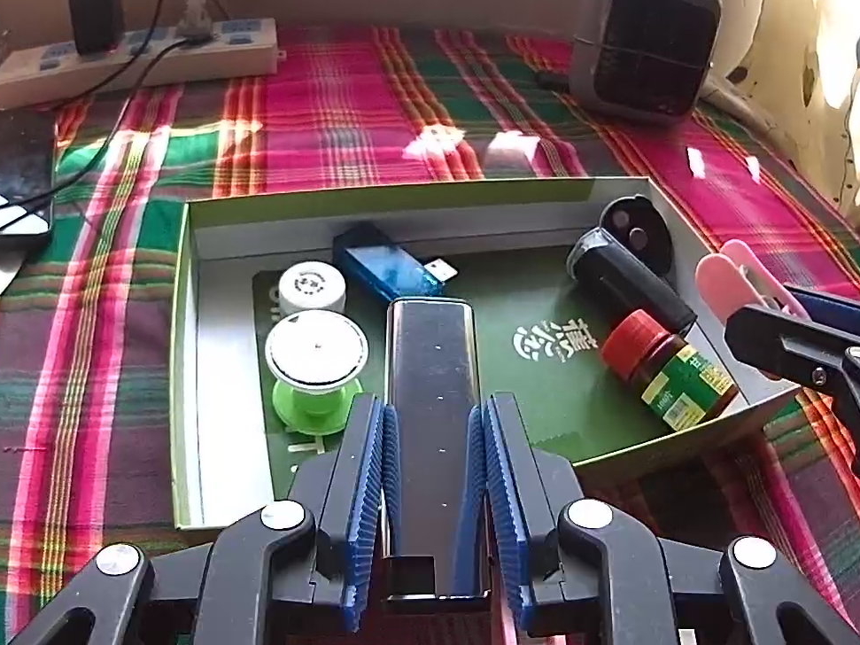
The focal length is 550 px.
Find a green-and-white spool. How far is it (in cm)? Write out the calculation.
Position in the image: (313, 353)
Endpoints: (265, 362), (358, 381)
Size in pixels = √((358 − 265)² + (381 − 362)²) = 95 px
Actual size ≈ 3.1 cm
Depth = focal length × actual size ÷ size in pixels = 550 × 3.1 ÷ 95 = 17.9 cm
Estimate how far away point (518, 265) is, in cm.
27.0
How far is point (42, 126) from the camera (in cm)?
30.1
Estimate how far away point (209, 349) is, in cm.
20.8
